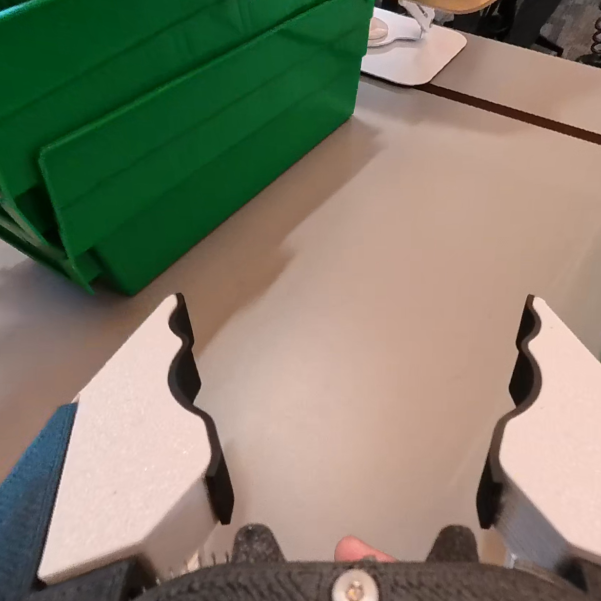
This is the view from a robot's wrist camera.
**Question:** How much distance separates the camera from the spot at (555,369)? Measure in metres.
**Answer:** Roughly 0.084 m from the viewpoint.

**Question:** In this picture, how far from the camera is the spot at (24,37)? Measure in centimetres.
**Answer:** Roughly 15.2 cm.

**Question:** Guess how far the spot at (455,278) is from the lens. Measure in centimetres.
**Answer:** Estimated at 25.5 cm.

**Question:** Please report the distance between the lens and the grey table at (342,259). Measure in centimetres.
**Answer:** 26.9 cm or so.

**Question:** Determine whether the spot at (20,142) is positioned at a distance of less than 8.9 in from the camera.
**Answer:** Yes.

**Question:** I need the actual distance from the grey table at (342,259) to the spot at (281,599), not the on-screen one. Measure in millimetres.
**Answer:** Straight line: 233 mm.

